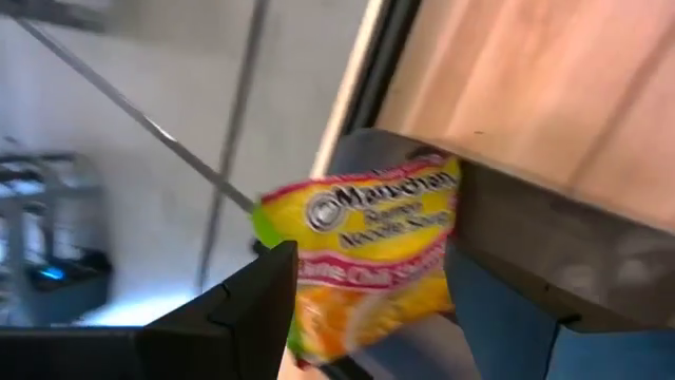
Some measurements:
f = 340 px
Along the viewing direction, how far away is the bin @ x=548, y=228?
The bin @ x=548, y=228 sits about 21.1 cm away.

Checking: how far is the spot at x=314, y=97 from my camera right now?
It's about 133.0 cm away.

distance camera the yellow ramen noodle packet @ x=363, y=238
About 18.8 cm.

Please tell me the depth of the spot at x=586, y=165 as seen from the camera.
It's about 19.8 cm away.

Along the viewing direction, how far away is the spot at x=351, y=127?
It's about 26.7 cm away.

